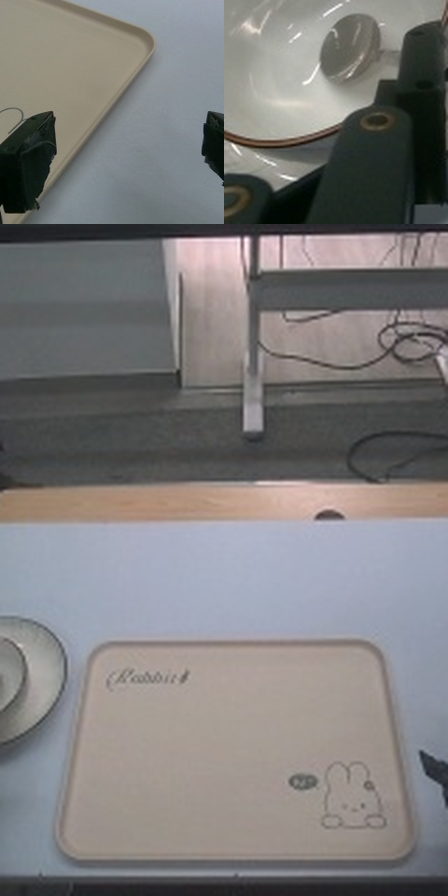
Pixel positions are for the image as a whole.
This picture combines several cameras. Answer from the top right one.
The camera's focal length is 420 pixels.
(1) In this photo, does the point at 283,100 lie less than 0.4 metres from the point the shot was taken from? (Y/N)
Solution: Y
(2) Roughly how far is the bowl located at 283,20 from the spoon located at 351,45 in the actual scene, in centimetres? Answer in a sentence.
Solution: Going straight from the bowl located at 283,20 to the spoon located at 351,45 covers 3.8 centimetres.
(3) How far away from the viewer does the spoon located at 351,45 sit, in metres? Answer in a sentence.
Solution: From the lens, the spoon located at 351,45 is about 0.208 metres away.
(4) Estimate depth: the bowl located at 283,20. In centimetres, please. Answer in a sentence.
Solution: The z-distance from the camera to the bowl located at 283,20 is 22.1 centimetres.
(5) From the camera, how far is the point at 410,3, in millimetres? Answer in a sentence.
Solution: Along the camera's viewing axis, the point at 410,3 is 196 millimetres out.
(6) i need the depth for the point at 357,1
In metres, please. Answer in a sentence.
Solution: The estimated depth of the point at 357,1 from the camera is 0.214 metres.
